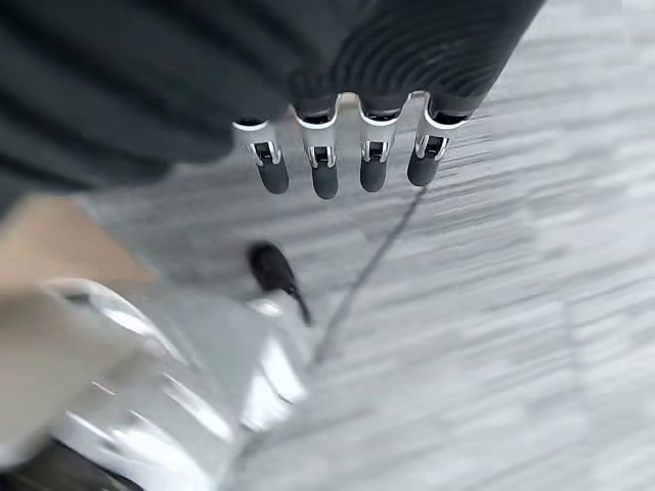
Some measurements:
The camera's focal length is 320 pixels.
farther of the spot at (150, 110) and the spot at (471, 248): spot at (471, 248)
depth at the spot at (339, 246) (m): 0.652
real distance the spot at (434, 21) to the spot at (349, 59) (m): 0.017
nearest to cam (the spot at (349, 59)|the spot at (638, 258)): spot at (349, 59)
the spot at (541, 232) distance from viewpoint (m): 0.742
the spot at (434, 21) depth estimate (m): 0.063
